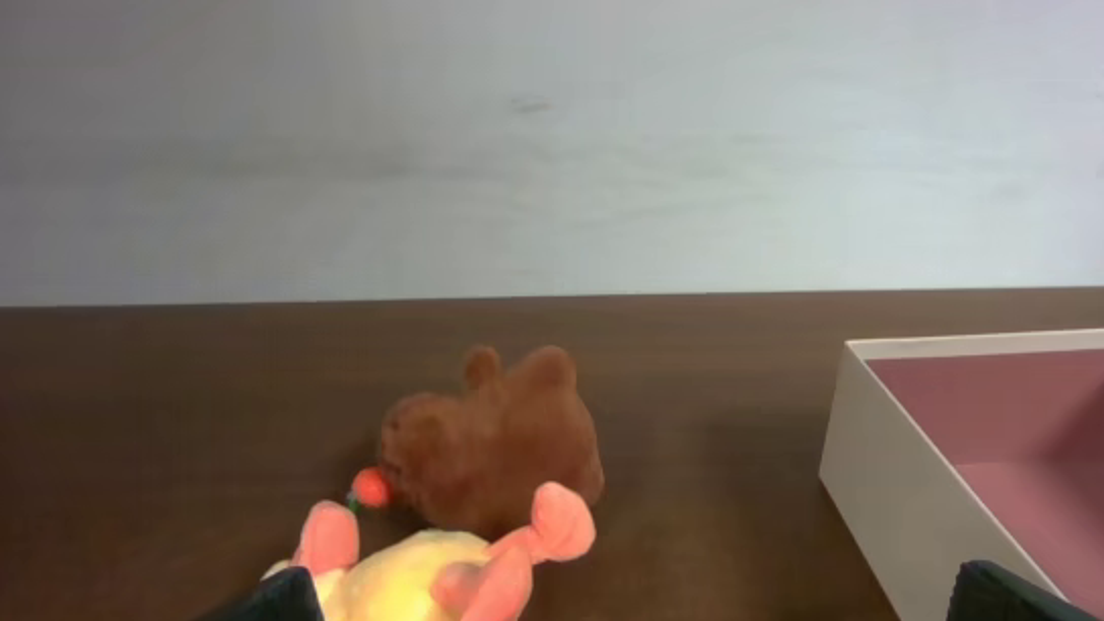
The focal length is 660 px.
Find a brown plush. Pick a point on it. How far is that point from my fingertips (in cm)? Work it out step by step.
Where the fingertips would meet: pixel (637, 600), depth ≈ 9.5 cm
Brown plush: pixel (486, 443), depth ≈ 32.3 cm
Forward = object depth - fingertip depth = 32.3 - 9.5 = 22.8 cm
Right of the fingertips ≈ -7.6 cm
Down from the fingertips ≈ 0.4 cm
Straight-line distance = √(forward² + right² + down²) = √(22.8² + (-7.6)² + 0.4²) = 24.0 cm
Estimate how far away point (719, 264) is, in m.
0.626
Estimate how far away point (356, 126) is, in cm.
53.5
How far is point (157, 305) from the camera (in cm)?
58.8
